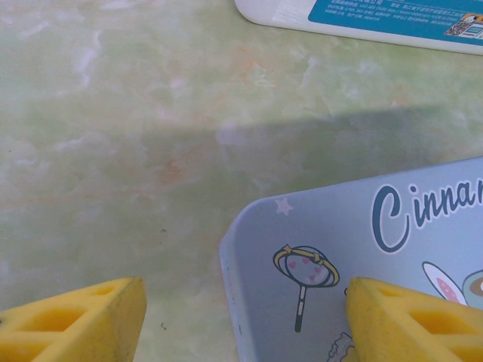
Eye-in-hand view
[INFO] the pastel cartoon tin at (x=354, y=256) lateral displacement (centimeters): right: 3.7
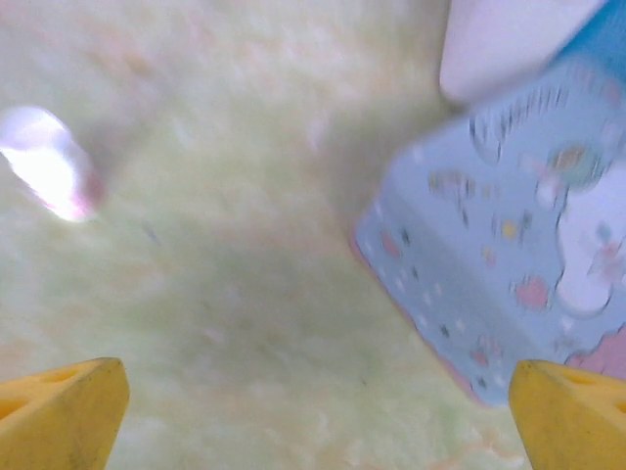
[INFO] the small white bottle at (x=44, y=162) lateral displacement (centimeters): left: 11.9
